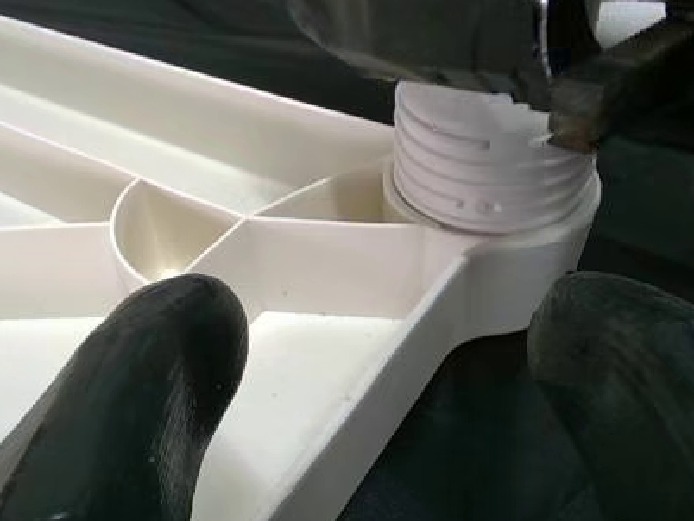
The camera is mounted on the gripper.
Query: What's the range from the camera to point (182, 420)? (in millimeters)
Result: 75 millimeters
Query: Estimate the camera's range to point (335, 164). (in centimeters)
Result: 18.9 centimeters
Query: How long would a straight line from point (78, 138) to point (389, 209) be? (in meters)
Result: 0.111 meters
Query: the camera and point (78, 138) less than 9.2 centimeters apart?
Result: nope
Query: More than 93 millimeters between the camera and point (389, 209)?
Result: yep
